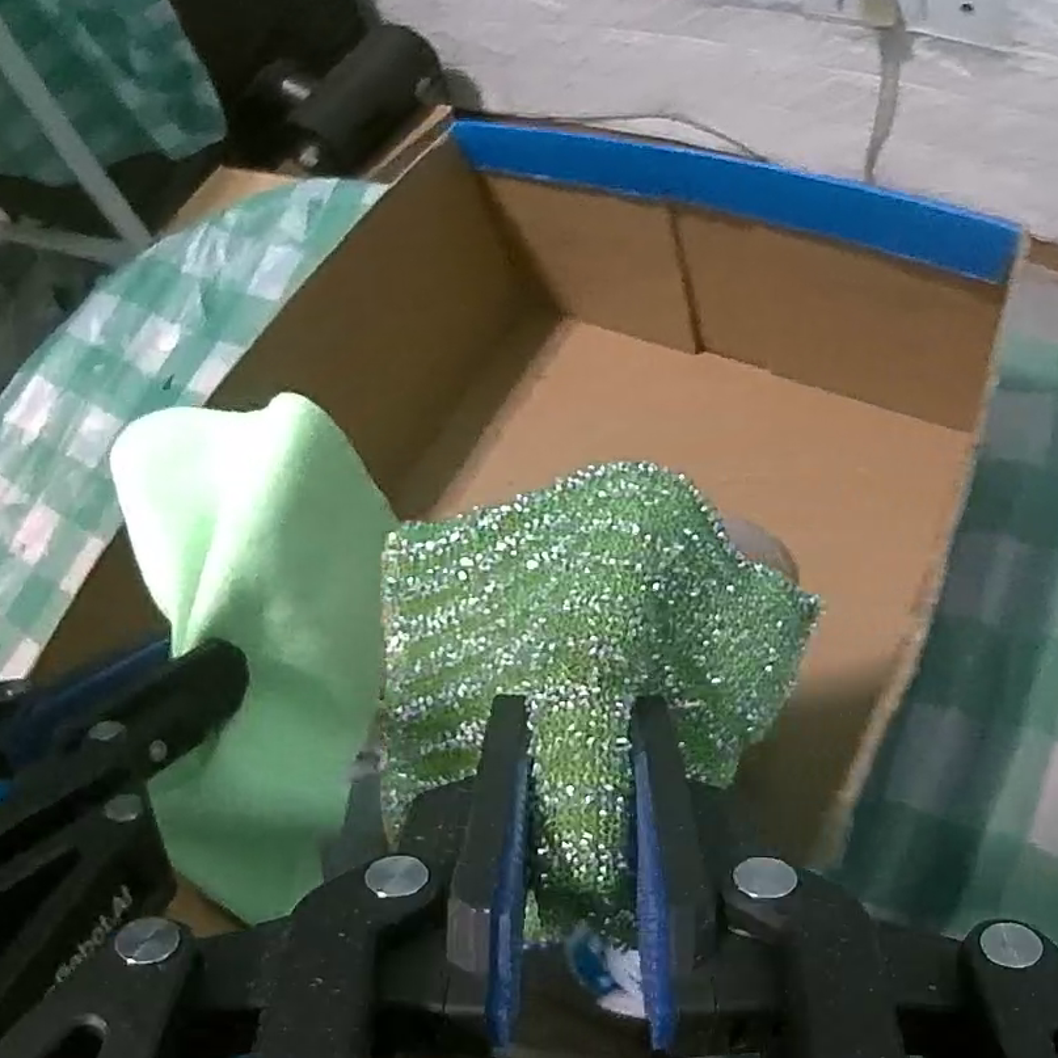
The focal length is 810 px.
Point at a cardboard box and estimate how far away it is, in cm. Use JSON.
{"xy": [542, 307], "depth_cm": 38.5}
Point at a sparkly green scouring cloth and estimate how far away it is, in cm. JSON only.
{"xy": [599, 590], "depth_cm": 14.0}
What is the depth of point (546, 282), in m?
0.37
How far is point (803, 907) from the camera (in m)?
0.07
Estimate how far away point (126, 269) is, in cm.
47.1
